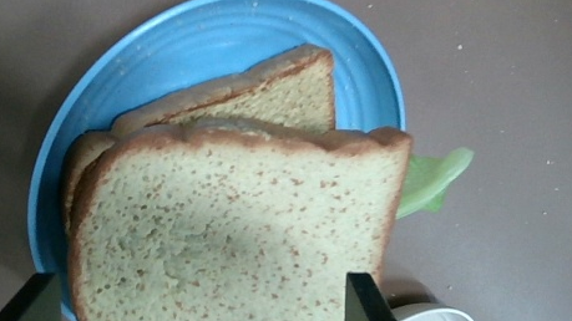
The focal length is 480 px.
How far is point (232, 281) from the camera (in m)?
0.213
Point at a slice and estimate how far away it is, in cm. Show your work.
Pixel: (221, 230)
Endpoints: (74, 233), (384, 249)
Span in pixels = √((384 − 74)² + (249 − 233)²) = 310 px
Physical span ≈ 13.9 cm
Distance from the camera = focal length × physical span ÷ span in pixels = 480 × 13.9 ÷ 310 = 21.5 cm
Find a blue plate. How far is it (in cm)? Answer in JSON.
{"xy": [214, 35], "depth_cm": 22.2}
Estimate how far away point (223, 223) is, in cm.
20.4
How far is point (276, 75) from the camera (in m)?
0.225
